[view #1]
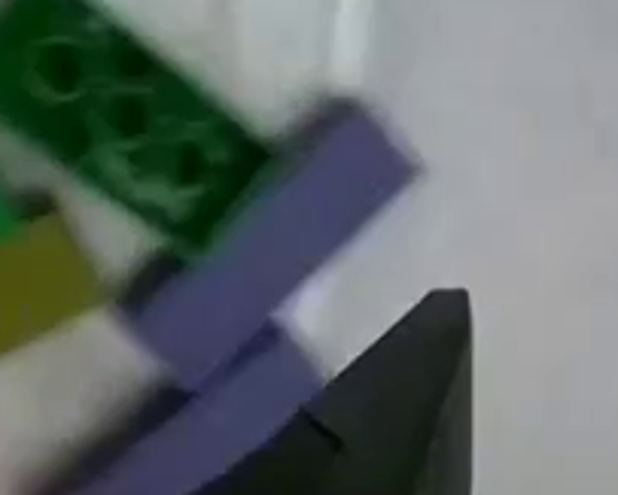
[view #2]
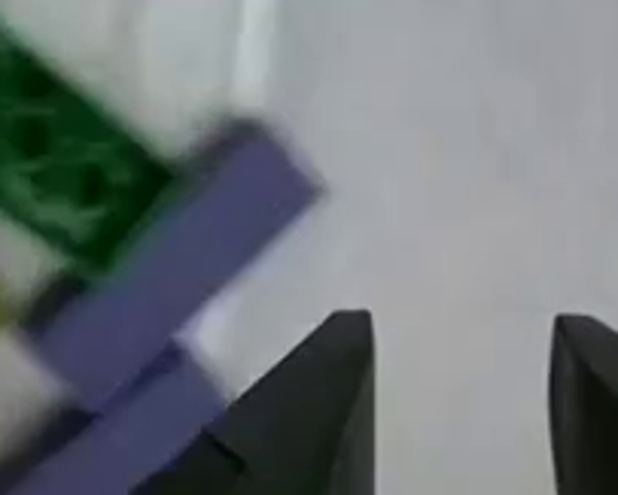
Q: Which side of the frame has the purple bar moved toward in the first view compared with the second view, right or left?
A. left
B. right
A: B
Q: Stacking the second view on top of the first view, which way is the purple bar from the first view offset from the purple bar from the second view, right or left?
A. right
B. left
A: A
